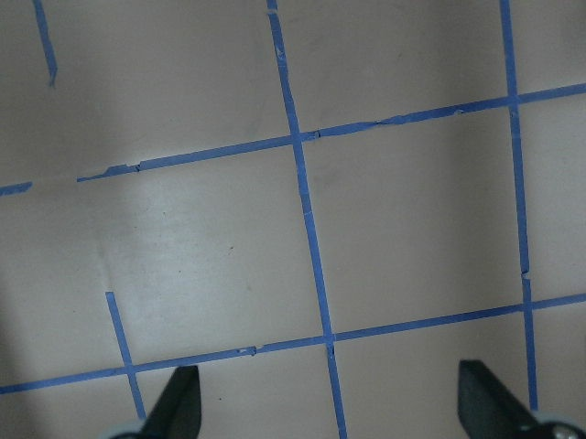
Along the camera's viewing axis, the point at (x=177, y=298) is 19.8 inches out.
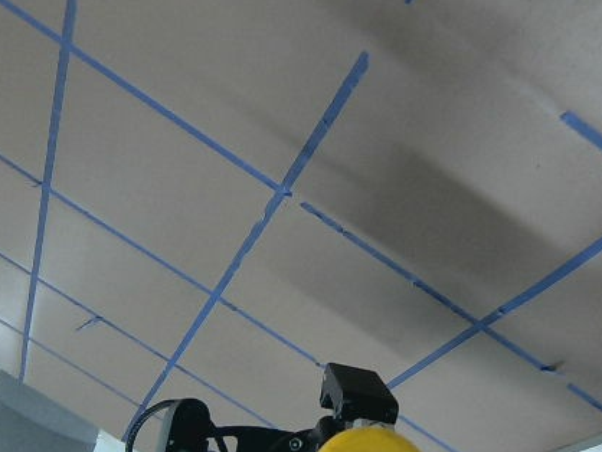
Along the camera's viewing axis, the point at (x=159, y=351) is 39.3 inches out.
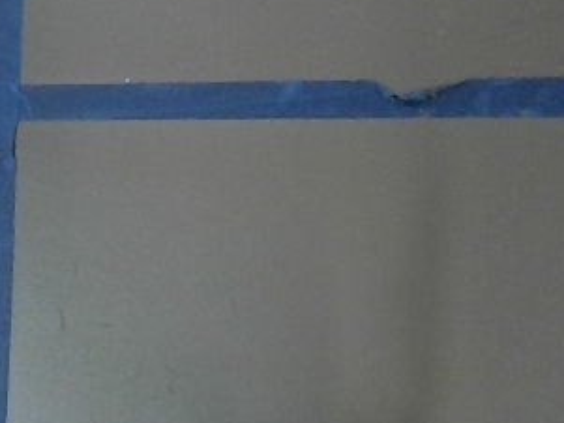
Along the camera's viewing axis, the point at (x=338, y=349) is 8.8 inches out.
